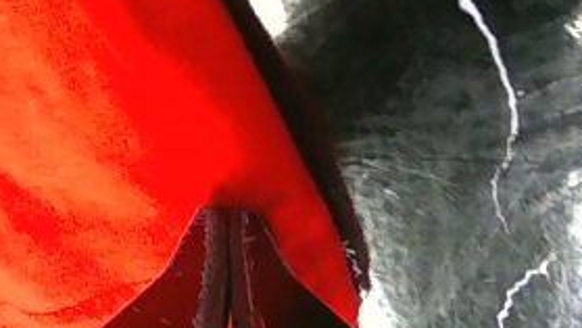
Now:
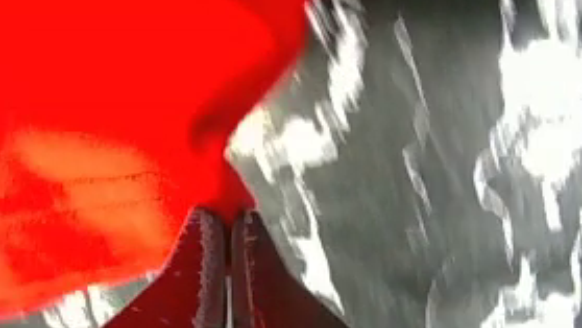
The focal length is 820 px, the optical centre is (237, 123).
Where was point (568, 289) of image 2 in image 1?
out of view
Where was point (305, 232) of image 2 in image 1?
out of view
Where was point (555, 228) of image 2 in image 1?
out of view
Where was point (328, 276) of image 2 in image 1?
out of view
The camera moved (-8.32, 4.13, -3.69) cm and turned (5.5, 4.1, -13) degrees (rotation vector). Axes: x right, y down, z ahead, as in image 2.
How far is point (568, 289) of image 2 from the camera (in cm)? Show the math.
Match in image 1: out of view, so can't triangulate
Estimated depth ≈ 20.7 cm
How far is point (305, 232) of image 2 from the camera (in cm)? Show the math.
Match in image 1: out of view, so can't triangulate
Estimated depth ≈ 22.7 cm
